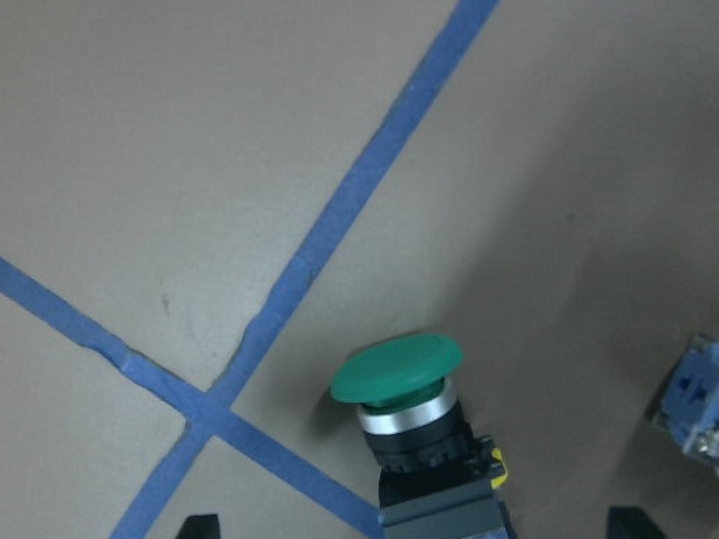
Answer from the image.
1. The green button — how long is it? In cm, please. Tell me briefly.
Approximately 3.9 cm.
